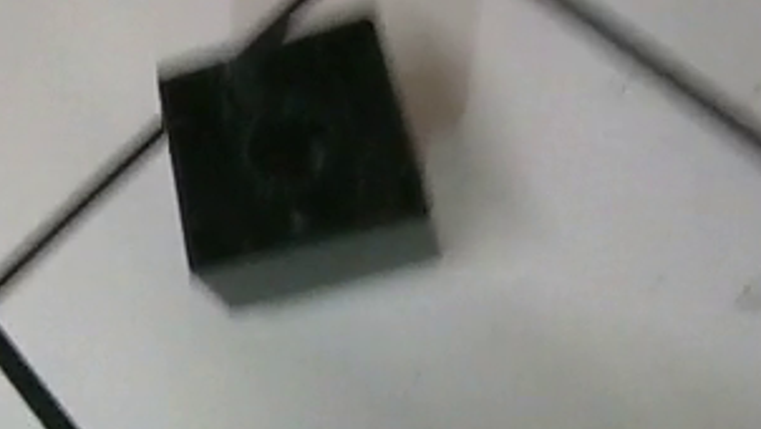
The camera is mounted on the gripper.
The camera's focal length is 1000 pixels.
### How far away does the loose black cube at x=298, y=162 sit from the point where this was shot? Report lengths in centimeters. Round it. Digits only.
13

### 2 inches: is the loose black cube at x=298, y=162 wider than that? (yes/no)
No.

